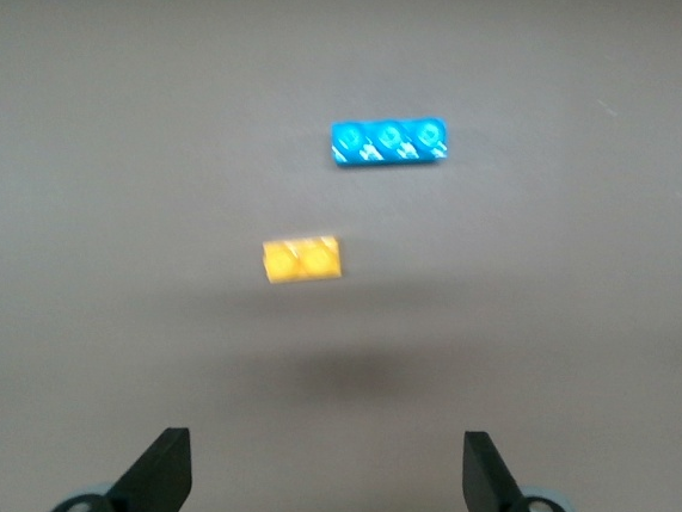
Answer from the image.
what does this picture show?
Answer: two small plastic toy bricks lie on a plain surface, with the dark tips of a gripper poking in at the bottom.
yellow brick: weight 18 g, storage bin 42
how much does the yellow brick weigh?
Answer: the yellow brick weighs 18 g.
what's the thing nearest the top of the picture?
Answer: it's a blue toy brick with a row of three round studs.
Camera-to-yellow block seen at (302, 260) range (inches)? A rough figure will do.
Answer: about 16 inches
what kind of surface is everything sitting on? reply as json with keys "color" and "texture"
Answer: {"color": "gray", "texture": "smooth"}
